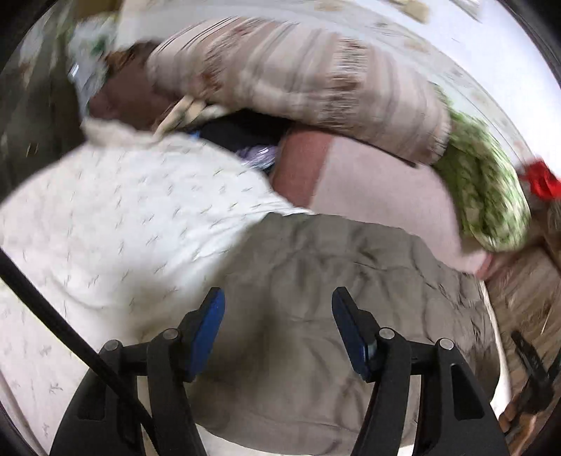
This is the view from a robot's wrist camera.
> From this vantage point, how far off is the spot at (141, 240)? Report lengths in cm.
27.3 cm
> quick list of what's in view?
A white patterned sheet, a dark grey-brown cushion or folded fabric, a rolled striped item, a pinkish cushion, some green patterned fabric, and black and blue gripper fingers.
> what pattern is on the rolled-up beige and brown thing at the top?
stripes
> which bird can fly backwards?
the hummingbird
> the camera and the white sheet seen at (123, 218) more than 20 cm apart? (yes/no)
yes
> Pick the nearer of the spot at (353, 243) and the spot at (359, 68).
the spot at (353, 243)
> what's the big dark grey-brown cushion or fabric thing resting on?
the white patterned sheet
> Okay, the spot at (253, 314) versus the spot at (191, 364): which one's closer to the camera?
the spot at (191, 364)
